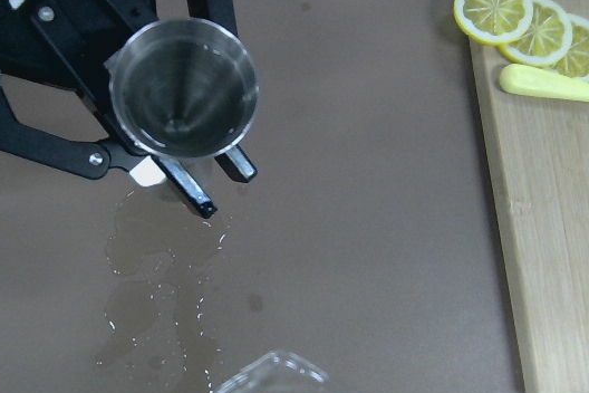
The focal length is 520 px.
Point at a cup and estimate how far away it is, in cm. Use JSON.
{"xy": [183, 77], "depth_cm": 18.1}
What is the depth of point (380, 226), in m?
0.40
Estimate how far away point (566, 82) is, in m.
0.39
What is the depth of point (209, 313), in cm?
38.3
